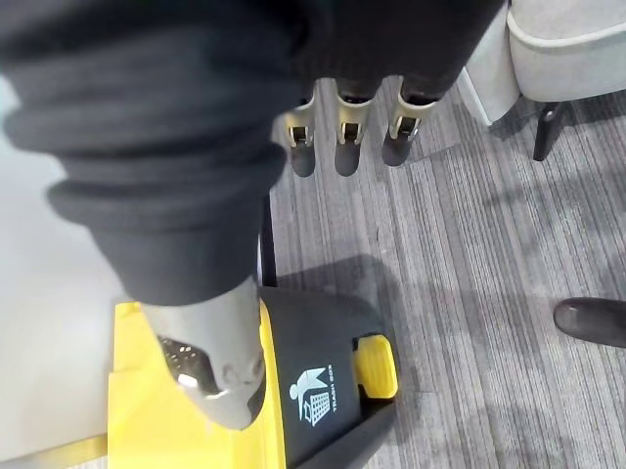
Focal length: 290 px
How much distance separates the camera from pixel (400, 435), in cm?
57.0 cm.
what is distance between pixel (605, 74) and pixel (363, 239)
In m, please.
0.472 m.
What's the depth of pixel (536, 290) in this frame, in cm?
49.9 cm.
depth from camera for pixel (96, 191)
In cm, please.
4.6 cm.
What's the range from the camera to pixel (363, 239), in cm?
69.4 cm.
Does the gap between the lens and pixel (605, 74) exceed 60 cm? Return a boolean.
False
